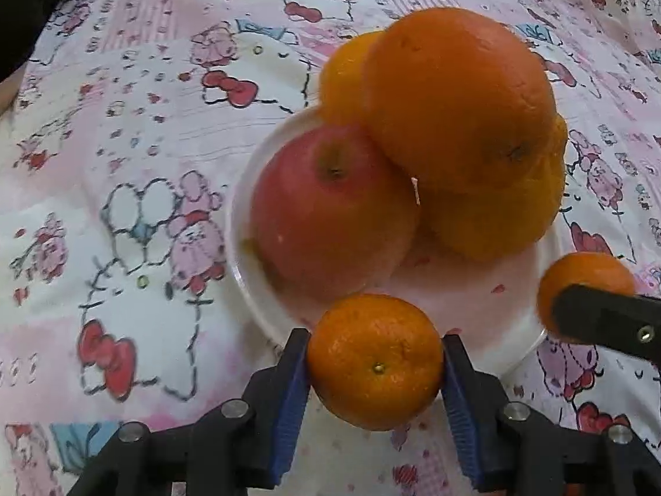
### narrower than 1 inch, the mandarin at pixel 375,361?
No

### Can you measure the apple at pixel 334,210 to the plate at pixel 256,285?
Around 2.2 inches

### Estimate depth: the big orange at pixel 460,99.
Around 3.8 inches

